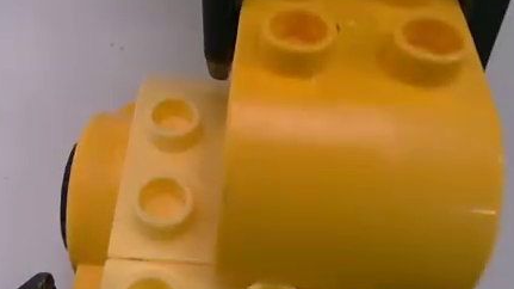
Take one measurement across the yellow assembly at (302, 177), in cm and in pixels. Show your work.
True size ≈ 6.3 cm
Edge pixels: (70, 177), (501, 177)
Apparent size = 501 - 70 = 431 px
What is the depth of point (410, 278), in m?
0.060
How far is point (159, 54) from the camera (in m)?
0.152
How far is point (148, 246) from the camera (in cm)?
6.6
